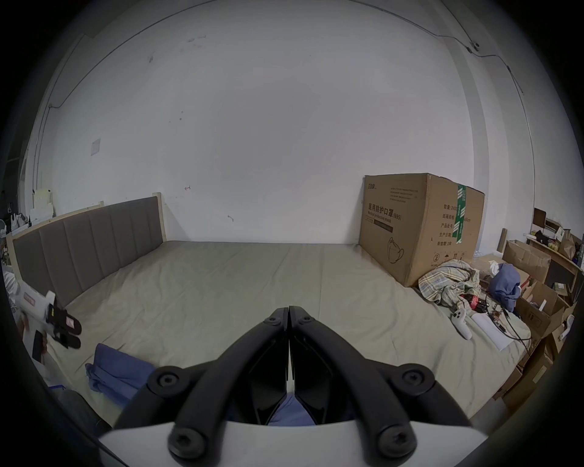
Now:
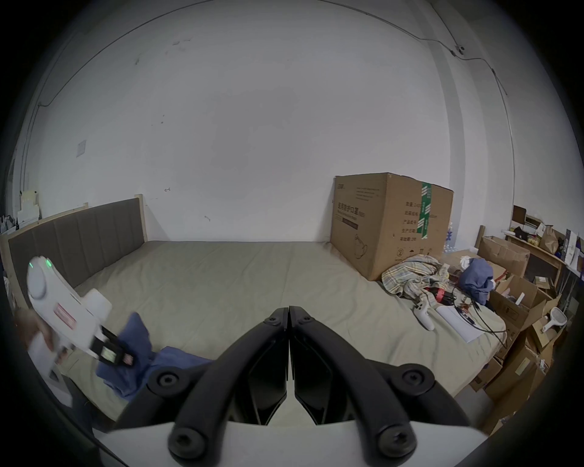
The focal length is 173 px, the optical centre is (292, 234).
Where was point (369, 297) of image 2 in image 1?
[407, 304]
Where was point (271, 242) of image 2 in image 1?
[298, 244]
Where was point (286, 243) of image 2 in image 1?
[315, 246]
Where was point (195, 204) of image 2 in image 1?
[218, 203]
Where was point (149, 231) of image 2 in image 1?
[168, 231]
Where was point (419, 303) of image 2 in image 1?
[457, 311]
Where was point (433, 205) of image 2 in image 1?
[468, 209]
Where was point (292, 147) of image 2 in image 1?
[321, 145]
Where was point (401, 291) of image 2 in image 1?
[439, 298]
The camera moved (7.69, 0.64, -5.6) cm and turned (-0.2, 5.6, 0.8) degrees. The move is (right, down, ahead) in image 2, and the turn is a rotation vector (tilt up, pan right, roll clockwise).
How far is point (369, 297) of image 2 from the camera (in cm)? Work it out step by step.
Match in image 1: (407, 304)
Lens distortion: too large to triangulate
Estimated depth ~ 61.4 cm
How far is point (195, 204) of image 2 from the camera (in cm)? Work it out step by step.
Match in image 1: (218, 203)
Lens distortion: too large to triangulate
Estimated depth ~ 111.2 cm
